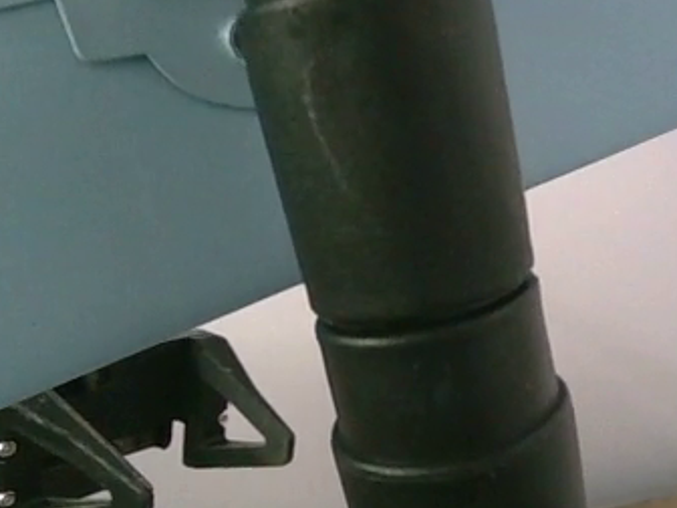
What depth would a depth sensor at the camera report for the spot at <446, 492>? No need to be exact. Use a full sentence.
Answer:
From where the picture was taken, the spot at <446, 492> is about 68 millimetres away.
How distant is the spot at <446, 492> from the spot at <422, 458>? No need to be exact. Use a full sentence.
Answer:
The segment joining the spot at <422, 458> and the spot at <446, 492> has a length of 4 millimetres.
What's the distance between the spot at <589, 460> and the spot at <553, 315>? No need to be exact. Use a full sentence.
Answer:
The 3D distance between the spot at <589, 460> and the spot at <553, 315> comes to 177 millimetres.
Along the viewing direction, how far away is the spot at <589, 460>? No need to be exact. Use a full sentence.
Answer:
The spot at <589, 460> is at a depth of 827 millimetres.
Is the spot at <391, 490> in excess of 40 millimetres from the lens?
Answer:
Yes.
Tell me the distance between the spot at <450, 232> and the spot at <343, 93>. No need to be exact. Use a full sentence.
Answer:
The direct distance between the spot at <450, 232> and the spot at <343, 93> works out to 14 millimetres.
